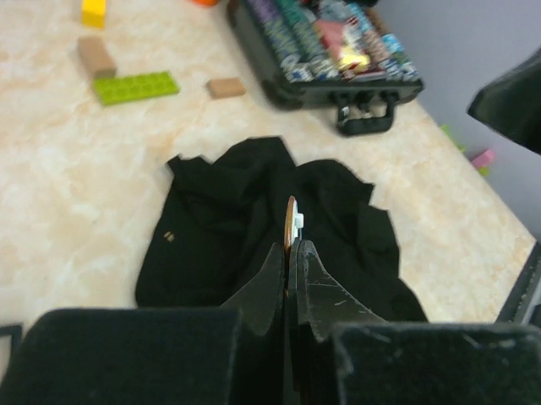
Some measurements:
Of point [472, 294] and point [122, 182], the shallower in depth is point [122, 182].
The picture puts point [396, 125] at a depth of 0.664 m.
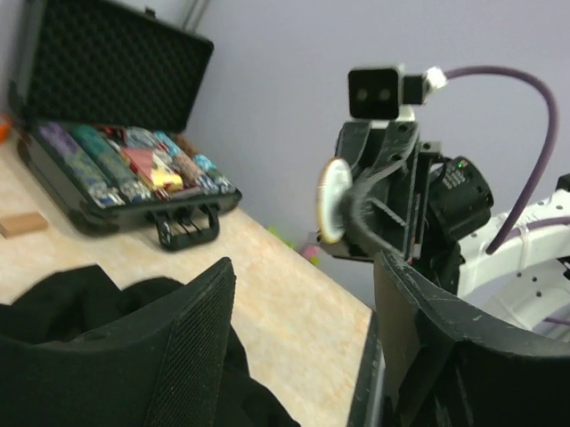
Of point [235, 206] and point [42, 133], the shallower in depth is point [42, 133].
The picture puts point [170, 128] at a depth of 0.838 m.
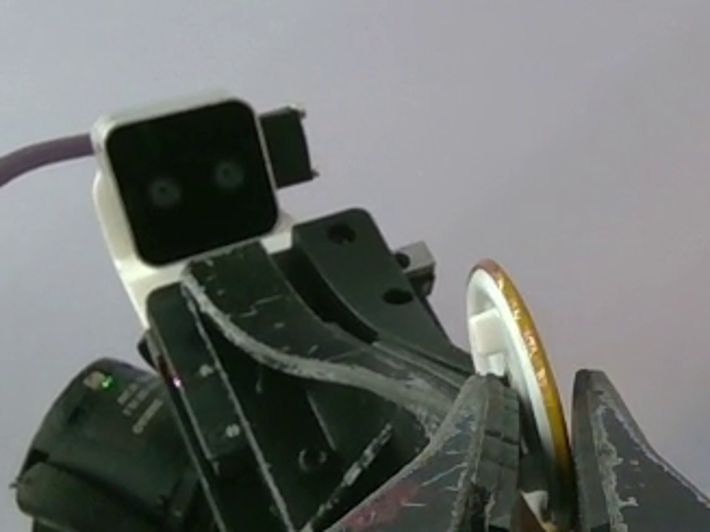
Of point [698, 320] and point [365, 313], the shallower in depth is point [365, 313].
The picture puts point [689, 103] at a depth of 0.680 m.
